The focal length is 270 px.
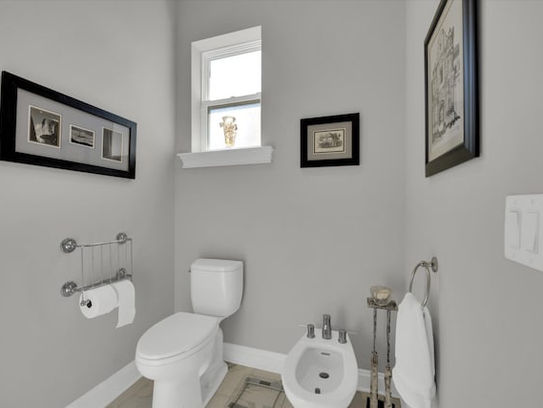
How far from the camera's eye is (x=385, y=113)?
1672mm

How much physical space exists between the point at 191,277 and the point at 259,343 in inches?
27.2

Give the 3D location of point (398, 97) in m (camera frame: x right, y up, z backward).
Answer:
(0.78, 0.65, -1.64)

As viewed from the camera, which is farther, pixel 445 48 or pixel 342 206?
pixel 342 206

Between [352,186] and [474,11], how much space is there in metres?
1.14

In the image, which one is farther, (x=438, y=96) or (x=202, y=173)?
(x=202, y=173)

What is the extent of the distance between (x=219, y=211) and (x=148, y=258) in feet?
2.02

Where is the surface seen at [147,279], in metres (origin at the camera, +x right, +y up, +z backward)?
(-0.90, -0.55, -1.94)

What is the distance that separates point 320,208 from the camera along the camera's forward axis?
5.93 ft

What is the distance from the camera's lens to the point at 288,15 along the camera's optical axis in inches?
74.8

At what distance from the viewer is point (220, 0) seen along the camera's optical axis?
6.88 feet

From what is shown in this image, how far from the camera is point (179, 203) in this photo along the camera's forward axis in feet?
7.24

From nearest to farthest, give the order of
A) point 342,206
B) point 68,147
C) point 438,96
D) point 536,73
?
point 536,73
point 438,96
point 68,147
point 342,206

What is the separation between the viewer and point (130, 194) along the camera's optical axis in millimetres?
1820

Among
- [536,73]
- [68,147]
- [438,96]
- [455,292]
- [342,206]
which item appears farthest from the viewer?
[342,206]

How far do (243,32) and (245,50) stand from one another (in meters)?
0.14

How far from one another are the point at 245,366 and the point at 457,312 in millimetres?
1656

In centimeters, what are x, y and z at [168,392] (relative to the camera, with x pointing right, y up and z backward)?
(-53, -97, -138)

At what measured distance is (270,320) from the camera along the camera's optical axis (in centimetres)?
193

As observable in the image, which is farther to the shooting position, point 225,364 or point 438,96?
point 225,364

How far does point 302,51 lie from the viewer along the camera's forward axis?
6.11 feet

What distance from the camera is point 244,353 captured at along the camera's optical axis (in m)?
1.98

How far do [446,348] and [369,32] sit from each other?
5.80 ft
